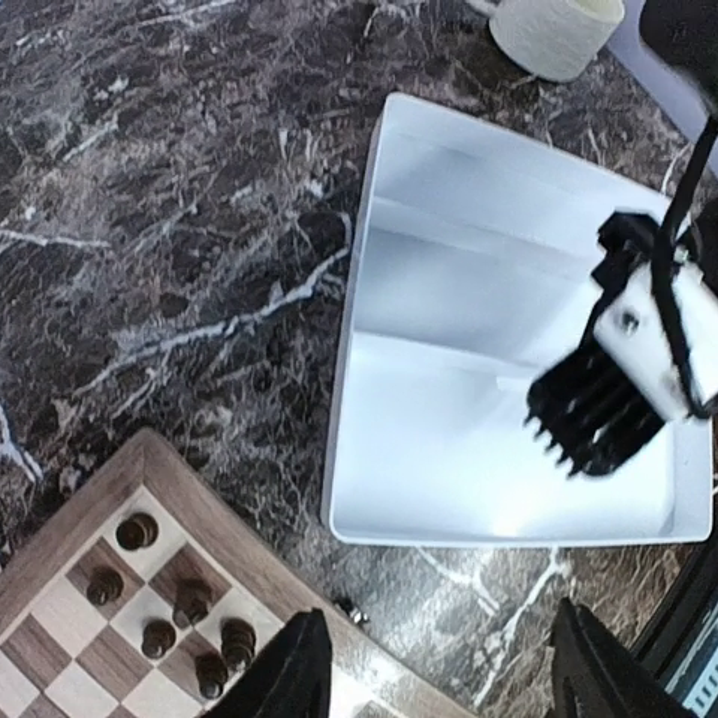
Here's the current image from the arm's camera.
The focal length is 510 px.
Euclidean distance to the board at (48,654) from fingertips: 21.9 centimetres
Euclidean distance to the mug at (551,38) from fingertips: 43.7 centimetres
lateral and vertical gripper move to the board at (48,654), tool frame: 18.6 centimetres left and 11.1 centimetres down
